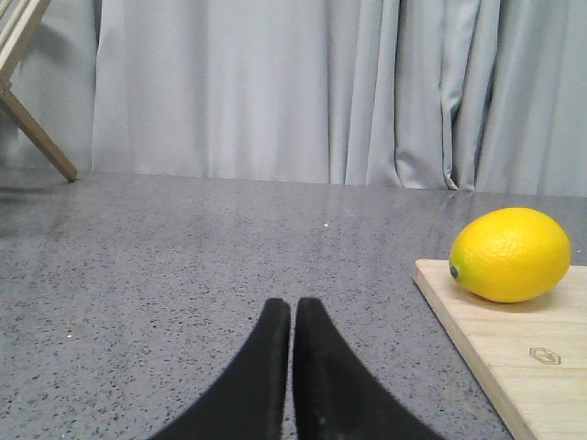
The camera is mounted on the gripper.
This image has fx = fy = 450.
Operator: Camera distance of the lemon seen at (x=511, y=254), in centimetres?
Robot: The estimated depth of the lemon seen at (x=511, y=254) from the camera is 30.4 centimetres.
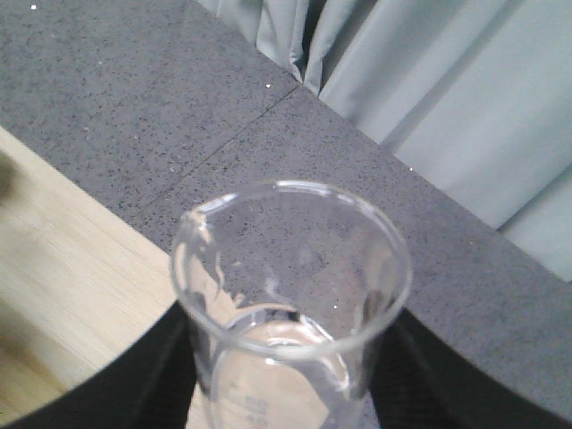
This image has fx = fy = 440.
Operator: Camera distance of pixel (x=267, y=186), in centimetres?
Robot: The estimated depth of pixel (x=267, y=186) from the camera is 9.5 centimetres.
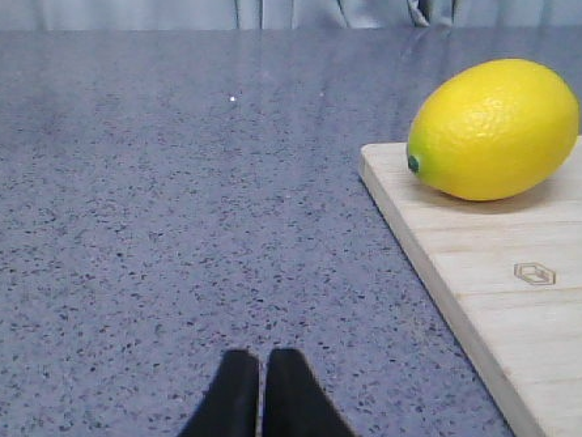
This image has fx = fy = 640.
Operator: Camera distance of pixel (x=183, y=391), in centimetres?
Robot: The estimated depth of pixel (x=183, y=391) from the camera is 23.6 centimetres.
